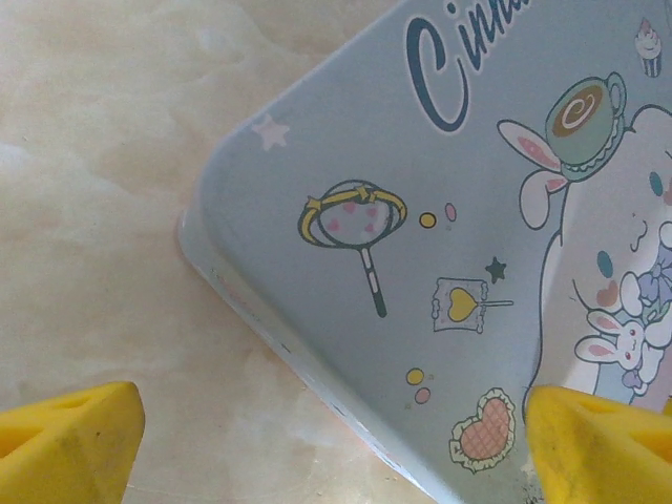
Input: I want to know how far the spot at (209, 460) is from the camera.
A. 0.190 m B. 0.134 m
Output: B
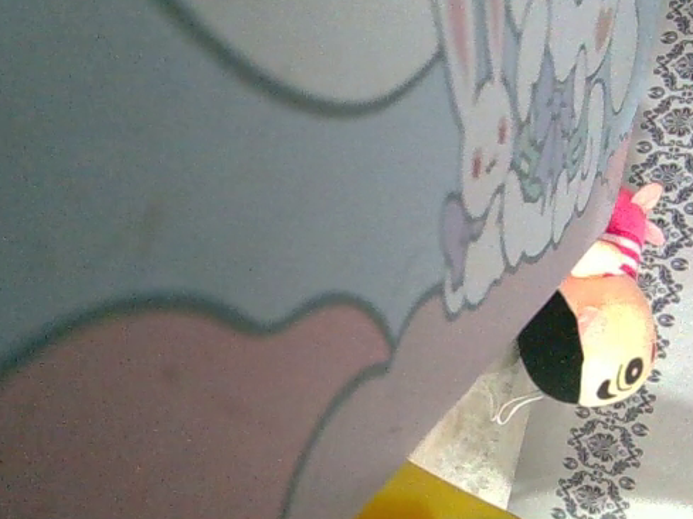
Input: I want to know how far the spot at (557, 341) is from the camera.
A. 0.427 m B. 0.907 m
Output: A
